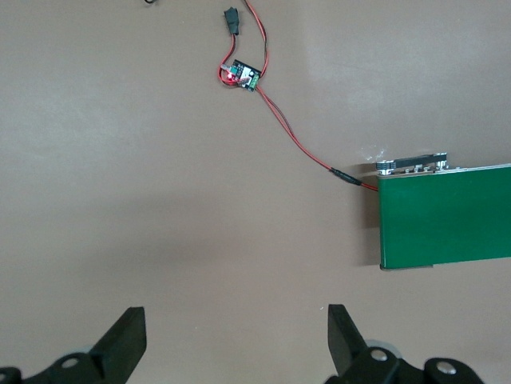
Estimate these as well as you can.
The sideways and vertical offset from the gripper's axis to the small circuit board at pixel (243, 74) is 1.4 centimetres left and 23.0 centimetres up.
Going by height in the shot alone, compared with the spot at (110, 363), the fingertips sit higher.
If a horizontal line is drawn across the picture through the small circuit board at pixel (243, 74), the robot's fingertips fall below it.
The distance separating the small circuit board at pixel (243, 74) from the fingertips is 43.1 centimetres.
